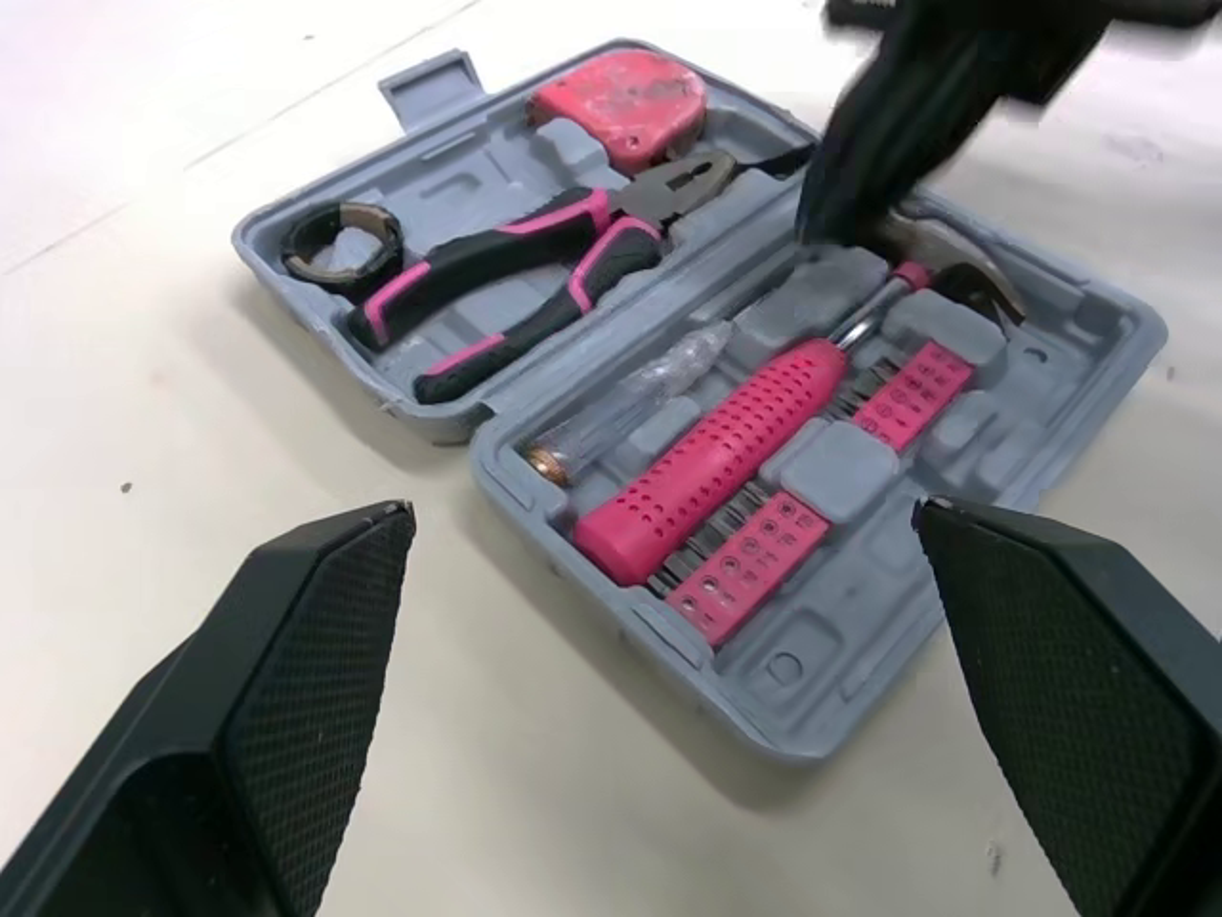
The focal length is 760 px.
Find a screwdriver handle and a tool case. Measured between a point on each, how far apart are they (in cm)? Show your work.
Screwdriver handle: pixel (638, 526), depth ≈ 18.7 cm
Tool case: pixel (795, 679), depth ≈ 17.8 cm
Gap in the image plane ≈ 5.1 cm
Depth gap = 18.7 − 17.8 = 0.9 cm
Straight-line distance = √(gap in the image plane² + depth gap²) = √(5.1² + 0.9²) = 5.2 cm
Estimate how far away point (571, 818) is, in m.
0.17
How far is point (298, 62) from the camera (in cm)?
37.8
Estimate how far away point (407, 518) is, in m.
0.10
